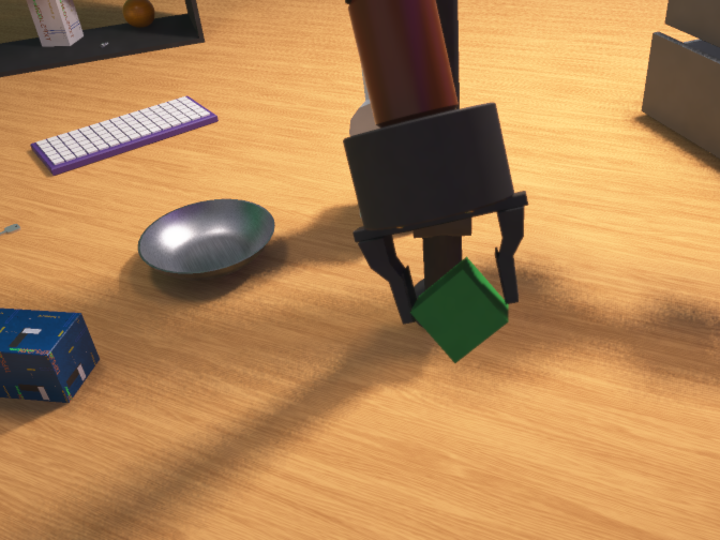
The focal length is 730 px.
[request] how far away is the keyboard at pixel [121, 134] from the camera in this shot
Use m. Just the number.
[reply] 1.305
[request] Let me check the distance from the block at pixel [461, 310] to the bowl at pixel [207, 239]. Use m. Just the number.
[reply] 0.714
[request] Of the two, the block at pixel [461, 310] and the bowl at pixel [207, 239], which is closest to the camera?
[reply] block
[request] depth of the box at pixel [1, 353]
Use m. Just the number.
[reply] 0.761
